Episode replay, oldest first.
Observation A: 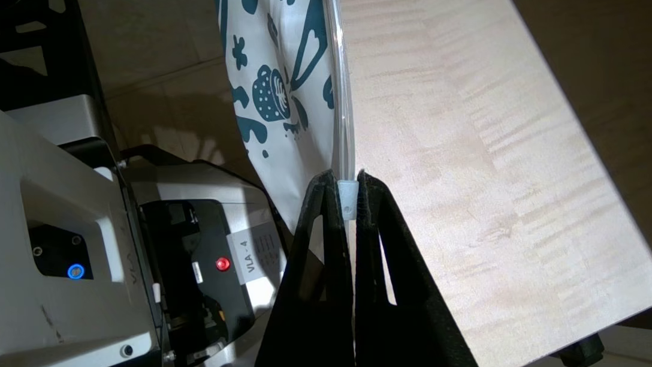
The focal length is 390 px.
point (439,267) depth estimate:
26.7 centimetres
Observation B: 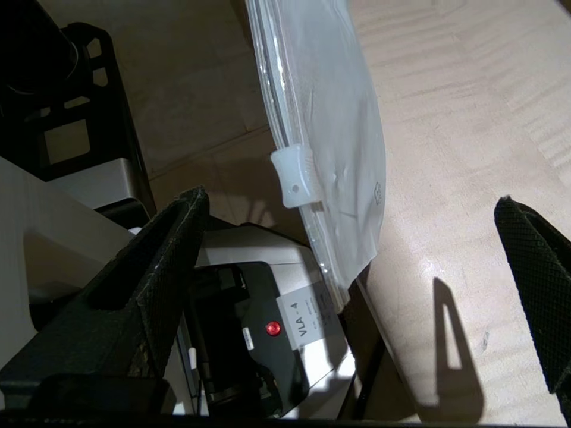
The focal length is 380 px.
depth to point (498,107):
24.1 centimetres
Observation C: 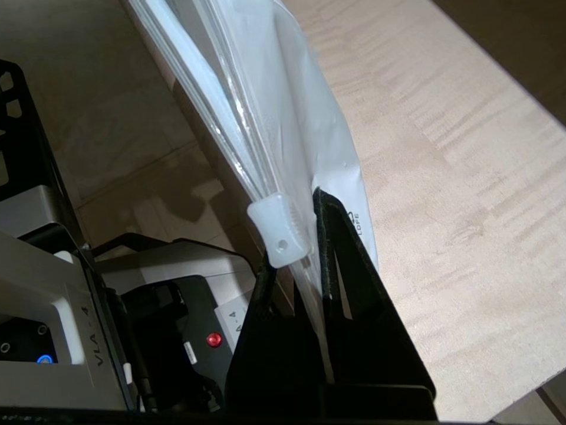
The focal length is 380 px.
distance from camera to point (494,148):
25.3 centimetres
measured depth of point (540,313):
21.4 centimetres
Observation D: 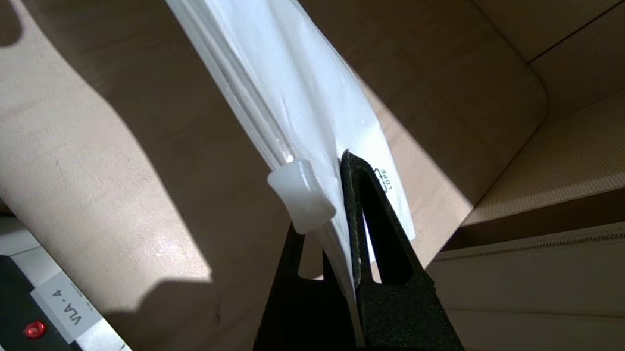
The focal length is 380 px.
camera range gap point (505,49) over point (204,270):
13.0 centimetres
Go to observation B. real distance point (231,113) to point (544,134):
109.4 centimetres
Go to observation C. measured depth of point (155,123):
122.9 centimetres
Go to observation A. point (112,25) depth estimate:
116.4 centimetres
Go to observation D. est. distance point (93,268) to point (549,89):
35.9 centimetres
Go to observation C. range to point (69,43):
141.1 centimetres
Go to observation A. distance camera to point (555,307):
26.6 centimetres
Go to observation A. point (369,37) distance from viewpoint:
30.8 centimetres
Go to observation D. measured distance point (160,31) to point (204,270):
14.5 centimetres
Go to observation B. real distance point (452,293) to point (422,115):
11.9 centimetres
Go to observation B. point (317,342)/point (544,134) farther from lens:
point (317,342)
